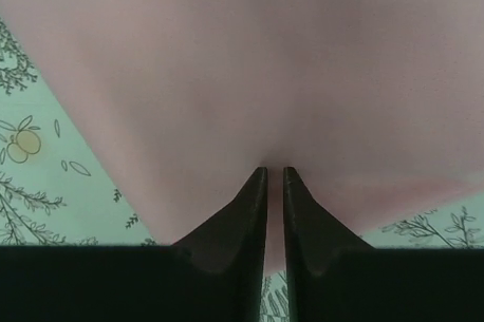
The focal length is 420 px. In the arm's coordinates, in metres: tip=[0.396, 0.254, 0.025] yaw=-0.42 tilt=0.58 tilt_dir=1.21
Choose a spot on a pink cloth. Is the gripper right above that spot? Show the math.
Pink cloth: pixel (391, 31)
Where the gripper would land: (275, 170)
Offset right in the image ≈ 0.038 m
Offset up in the image ≈ 0.051 m
Image right, in the arm's axes = (cos(yaw), sin(yaw)) = (cos(-0.42), sin(-0.42)) = (0.913, -0.408)
Image up, in the arm's axes = (-sin(yaw), cos(yaw)) = (0.408, 0.913)
Move = offset right · image right + offset up · image up = 0.038 · (0.913, -0.408) + 0.051 · (0.408, 0.913) = (0.056, 0.031) m
Target = tip + move = (0.396, 0.254) + (0.056, 0.031) = (0.452, 0.285) m
Length of the move = √(0.056² + 0.031²) = 0.064 m
Lined up (within 0.02 m)? 0.064 ≥ 0.02, so no
